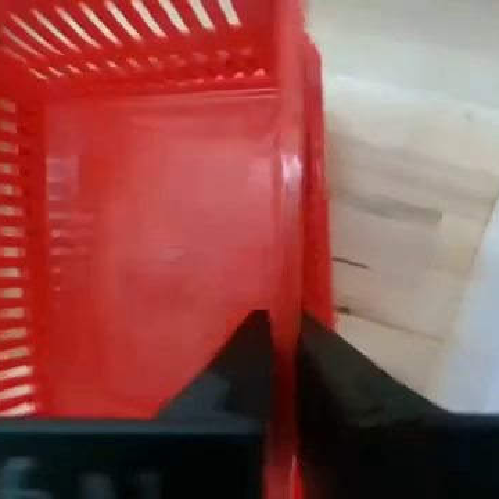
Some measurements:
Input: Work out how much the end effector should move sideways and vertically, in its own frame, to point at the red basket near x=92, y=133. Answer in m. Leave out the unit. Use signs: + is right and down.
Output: -0.066, -0.037
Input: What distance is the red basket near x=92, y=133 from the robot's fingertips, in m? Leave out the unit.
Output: 0.118
